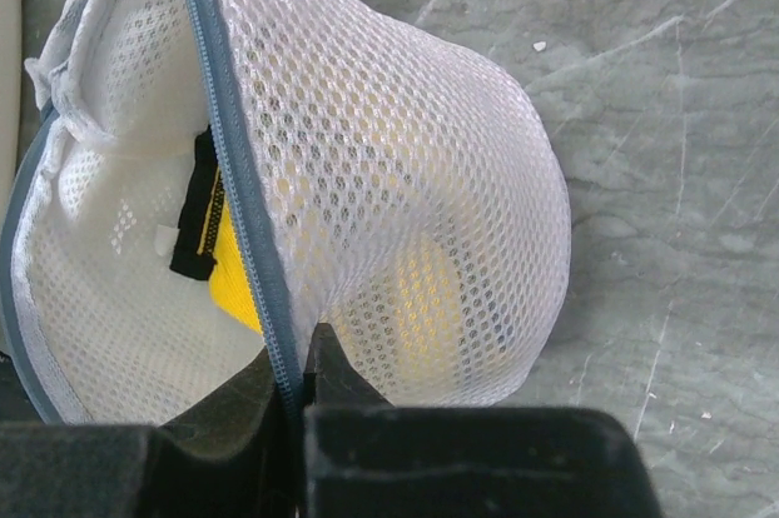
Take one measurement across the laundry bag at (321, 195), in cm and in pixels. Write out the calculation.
Physical size ≈ 20.3 cm
Edges: (11, 195), (566, 195)
Apparent size = 566 - 11 = 555 px
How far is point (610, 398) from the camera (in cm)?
21.3
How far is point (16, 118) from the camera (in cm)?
34.9
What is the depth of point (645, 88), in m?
0.196
